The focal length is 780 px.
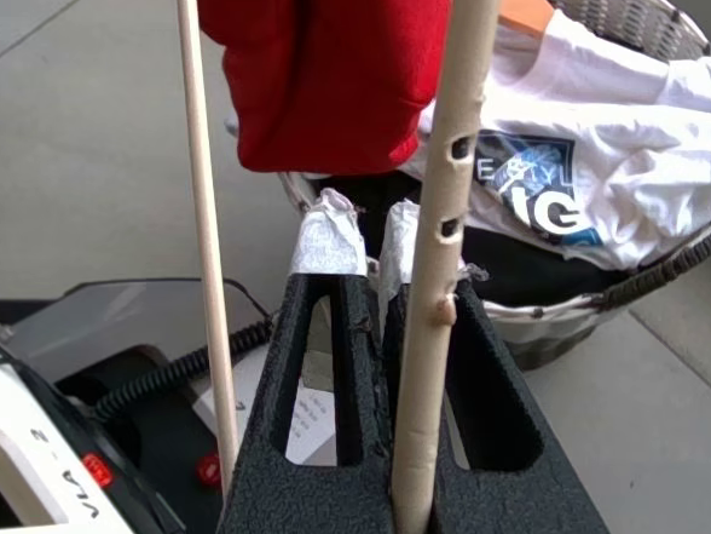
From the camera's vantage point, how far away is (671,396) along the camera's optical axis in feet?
3.013

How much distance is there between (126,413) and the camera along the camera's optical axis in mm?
677

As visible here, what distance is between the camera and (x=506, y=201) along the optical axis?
2.069 ft

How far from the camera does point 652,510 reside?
2.882 feet

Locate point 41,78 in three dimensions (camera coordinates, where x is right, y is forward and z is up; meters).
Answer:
(-0.448, 1.087, 0.269)

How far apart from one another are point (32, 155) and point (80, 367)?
1.565 feet

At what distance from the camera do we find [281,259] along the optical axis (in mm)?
995

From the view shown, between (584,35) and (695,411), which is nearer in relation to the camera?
(584,35)

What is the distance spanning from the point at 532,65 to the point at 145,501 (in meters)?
0.483

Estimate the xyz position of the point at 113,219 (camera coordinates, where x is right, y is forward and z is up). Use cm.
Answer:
(-31.9, 101.2, 6.2)

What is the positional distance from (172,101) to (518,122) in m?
0.583

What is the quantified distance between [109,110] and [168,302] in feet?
1.544

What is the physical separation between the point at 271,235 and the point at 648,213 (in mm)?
511

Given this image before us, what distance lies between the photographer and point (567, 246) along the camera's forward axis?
0.622 meters

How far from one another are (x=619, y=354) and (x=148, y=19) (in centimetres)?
78.1

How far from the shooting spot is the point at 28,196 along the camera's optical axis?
1.027 metres

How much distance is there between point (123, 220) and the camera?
101.2 cm

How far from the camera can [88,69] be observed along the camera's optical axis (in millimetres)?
1089

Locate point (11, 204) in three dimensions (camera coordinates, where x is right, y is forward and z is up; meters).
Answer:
(-0.463, 1.025, 0.085)

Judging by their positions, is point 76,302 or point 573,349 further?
point 573,349
